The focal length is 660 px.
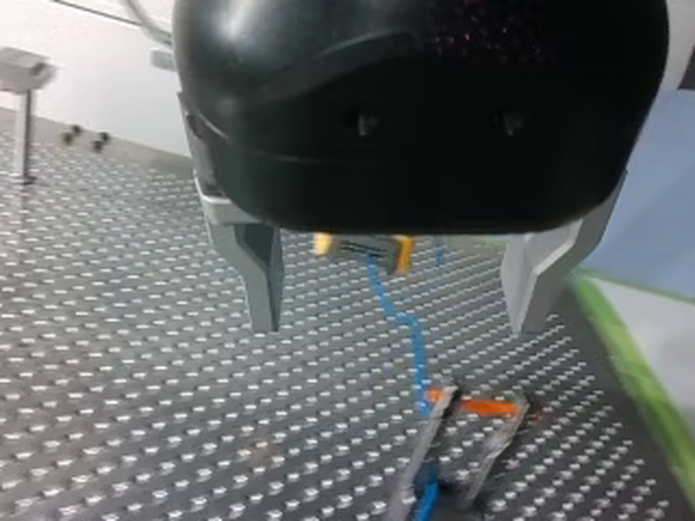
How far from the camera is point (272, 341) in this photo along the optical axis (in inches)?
19.02

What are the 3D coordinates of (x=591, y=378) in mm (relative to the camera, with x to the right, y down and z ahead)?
(213, 103, 573)

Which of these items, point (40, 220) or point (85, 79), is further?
point (85, 79)

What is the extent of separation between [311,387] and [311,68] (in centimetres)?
39.0

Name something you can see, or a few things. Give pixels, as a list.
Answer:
- blue cable (420, 354)
- held connector (359, 248)

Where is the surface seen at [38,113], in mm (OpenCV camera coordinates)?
(-339, -160, 732)

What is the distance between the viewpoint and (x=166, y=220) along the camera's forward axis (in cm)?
60.2

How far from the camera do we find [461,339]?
566 millimetres

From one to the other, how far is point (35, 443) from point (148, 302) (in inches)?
6.03

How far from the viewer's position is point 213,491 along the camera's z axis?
34.9 cm

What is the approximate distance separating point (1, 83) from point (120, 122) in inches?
27.15

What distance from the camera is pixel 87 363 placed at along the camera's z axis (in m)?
0.407

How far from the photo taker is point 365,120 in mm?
78

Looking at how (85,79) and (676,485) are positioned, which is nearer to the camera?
(676,485)

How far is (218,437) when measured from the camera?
1.261ft

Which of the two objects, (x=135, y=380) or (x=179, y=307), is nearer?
(x=135, y=380)

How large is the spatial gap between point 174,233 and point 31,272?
13.7cm

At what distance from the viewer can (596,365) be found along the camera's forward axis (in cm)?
59.7
